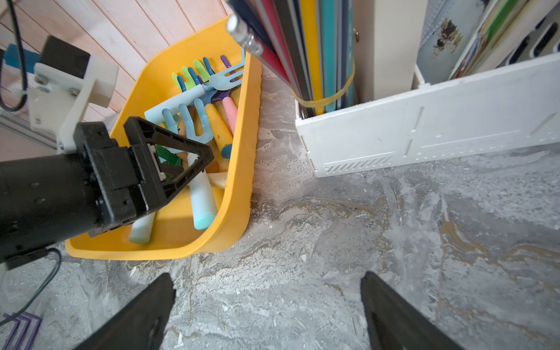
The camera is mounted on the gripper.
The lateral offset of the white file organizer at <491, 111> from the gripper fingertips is 14.9 cm right.
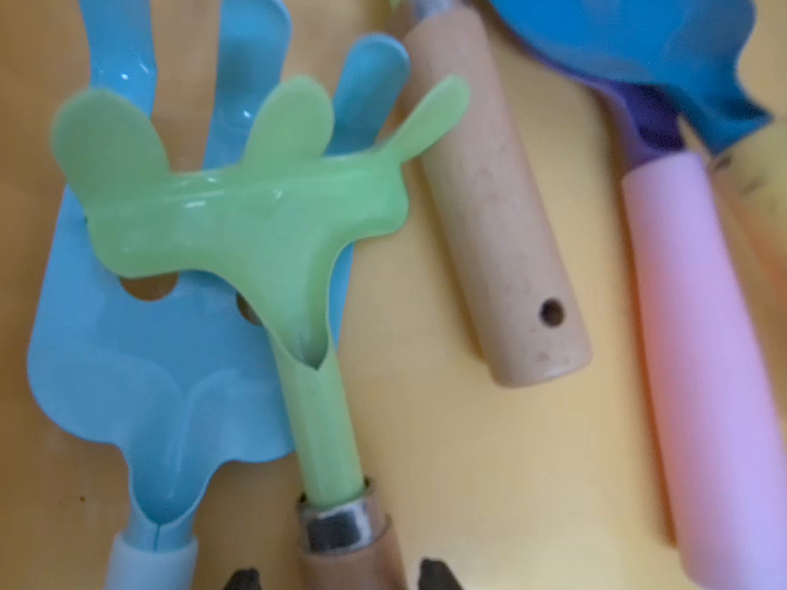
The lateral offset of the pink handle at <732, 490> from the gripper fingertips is 8.7 cm right.
